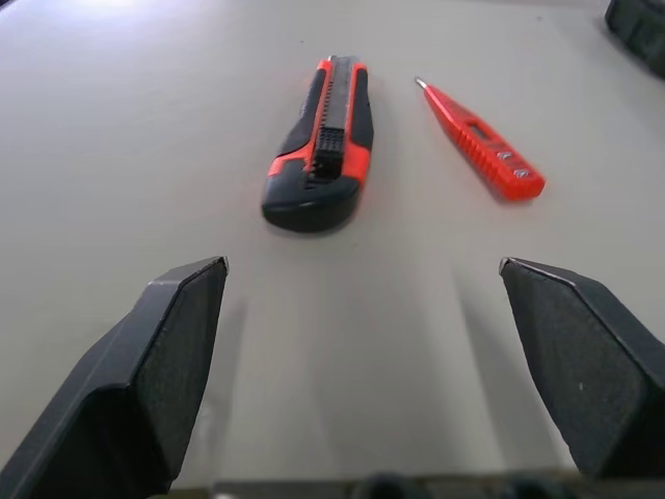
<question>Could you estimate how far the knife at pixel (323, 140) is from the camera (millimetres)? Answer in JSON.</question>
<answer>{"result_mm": 167}</answer>
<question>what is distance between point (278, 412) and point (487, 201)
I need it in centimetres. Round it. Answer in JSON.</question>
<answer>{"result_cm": 12}</answer>
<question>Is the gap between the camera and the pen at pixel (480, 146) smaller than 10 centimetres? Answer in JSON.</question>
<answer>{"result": false}</answer>
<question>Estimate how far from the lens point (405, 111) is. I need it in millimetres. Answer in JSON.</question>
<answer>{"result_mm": 210}</answer>
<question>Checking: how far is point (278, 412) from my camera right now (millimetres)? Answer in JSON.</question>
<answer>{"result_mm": 108}</answer>
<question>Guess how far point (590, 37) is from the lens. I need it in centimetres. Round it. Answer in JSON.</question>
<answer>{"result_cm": 29}</answer>
